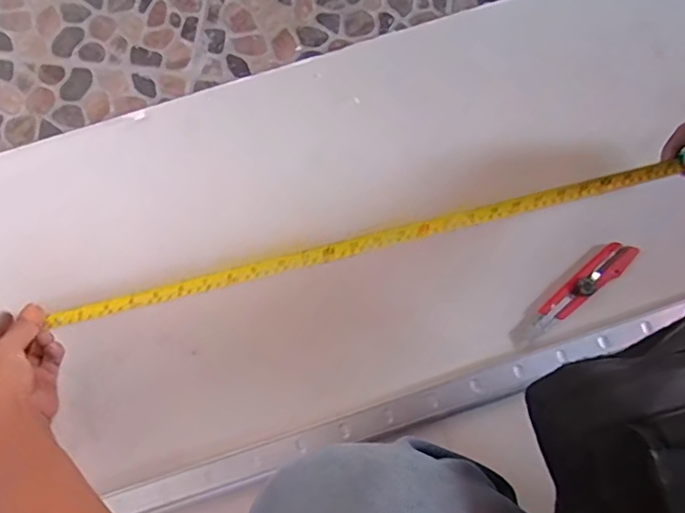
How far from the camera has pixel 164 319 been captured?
0.620 meters

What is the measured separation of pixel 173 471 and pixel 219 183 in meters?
0.354

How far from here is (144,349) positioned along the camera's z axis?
620mm

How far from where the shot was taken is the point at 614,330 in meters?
0.620

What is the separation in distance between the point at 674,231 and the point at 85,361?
0.688m

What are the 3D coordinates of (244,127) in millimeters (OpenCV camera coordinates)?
(-127, -166, 688)

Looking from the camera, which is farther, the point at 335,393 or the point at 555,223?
the point at 555,223

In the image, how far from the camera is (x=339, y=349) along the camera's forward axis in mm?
607

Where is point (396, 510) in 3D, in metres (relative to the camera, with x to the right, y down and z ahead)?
(0.020, 0.094, 0.200)

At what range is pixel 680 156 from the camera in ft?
1.961

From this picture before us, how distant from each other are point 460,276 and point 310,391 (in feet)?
0.740

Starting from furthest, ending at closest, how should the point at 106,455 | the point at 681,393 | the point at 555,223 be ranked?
1. the point at 555,223
2. the point at 106,455
3. the point at 681,393

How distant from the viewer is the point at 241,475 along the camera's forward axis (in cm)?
58.3

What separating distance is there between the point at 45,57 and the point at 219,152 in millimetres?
271

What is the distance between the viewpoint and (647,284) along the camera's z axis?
0.667 m

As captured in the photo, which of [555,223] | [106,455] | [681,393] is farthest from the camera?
[555,223]

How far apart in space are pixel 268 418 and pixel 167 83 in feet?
1.467

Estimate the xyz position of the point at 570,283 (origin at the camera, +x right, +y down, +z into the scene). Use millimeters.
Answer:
(258, 31, 633)

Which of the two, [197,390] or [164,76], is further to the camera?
[164,76]

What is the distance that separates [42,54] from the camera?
697mm

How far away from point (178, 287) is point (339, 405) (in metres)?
0.218

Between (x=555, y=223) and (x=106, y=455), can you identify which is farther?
(x=555, y=223)

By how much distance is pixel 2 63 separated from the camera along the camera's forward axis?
0.692 m
